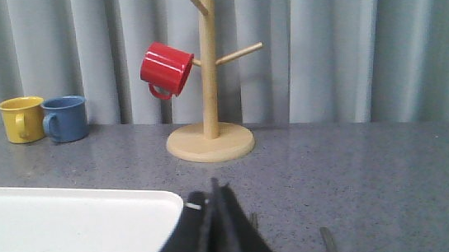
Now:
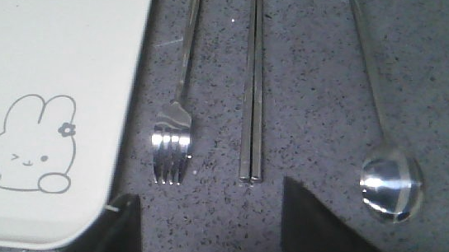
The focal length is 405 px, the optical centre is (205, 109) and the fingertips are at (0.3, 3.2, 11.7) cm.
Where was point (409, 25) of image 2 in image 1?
[366, 248]
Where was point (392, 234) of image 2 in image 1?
out of view
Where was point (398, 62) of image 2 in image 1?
out of view
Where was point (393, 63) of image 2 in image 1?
out of view
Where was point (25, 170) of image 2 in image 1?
out of view
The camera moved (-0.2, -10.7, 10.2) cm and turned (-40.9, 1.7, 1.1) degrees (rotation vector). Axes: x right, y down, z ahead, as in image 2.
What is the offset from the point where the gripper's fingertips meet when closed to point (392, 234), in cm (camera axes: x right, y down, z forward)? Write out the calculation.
Same point in image 1: out of view, so can't triangulate
Depth ≈ 23.3 cm
Right of the camera ≈ 10.6 cm
Down from the camera ≈ 7.1 cm
Offset = (right, down, depth) − fingertips = (10.6, 7.1, 23.3) − (0.3, 3.2, 11.7) = (10.3, 3.9, 11.6) cm
Would the fingertips close on that exact spot? no
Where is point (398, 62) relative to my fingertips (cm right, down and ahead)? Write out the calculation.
Same point in image 1: out of view, so can't triangulate
Depth ≈ 29.1 cm
Right of the camera ≈ 13.7 cm
Down from the camera ≈ -3.4 cm
Offset = (right, down, depth) − fingertips = (13.7, -3.4, 29.1) − (0.3, 3.2, 11.7) = (13.4, -6.6, 17.4) cm
Would the fingertips close on that exact spot? no
